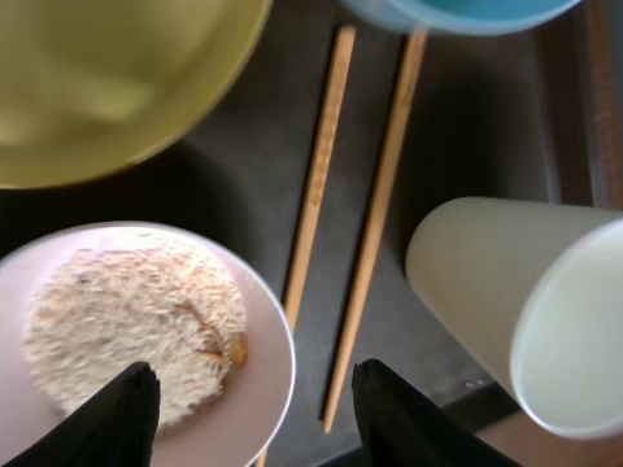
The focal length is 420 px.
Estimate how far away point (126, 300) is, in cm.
18.2
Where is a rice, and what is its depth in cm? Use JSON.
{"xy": [139, 304], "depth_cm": 18.4}
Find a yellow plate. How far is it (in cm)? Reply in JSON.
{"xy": [1, 92], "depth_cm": 15.6}
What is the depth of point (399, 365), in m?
0.22
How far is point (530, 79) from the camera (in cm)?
19.3
